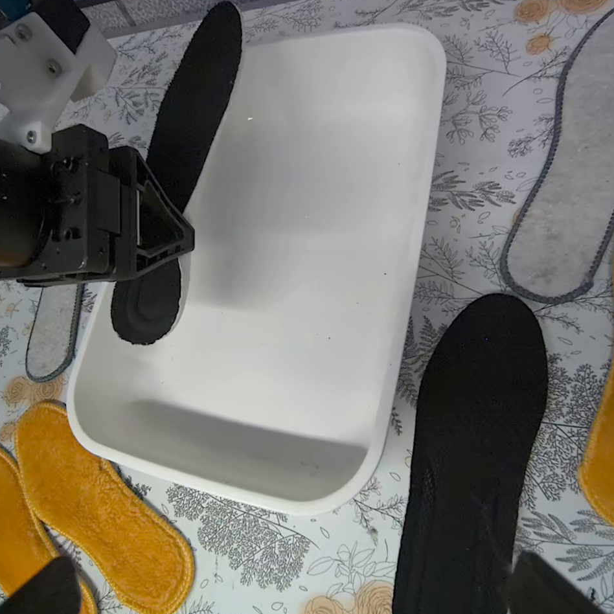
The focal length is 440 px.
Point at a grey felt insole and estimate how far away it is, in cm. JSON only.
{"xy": [603, 140], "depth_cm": 32.8}
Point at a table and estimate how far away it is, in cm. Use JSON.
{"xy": [267, 584], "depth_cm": 31.2}
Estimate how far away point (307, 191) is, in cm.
40.2
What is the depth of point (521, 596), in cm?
9.3
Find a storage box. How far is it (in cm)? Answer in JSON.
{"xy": [302, 289], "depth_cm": 37.2}
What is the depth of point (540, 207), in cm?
32.9
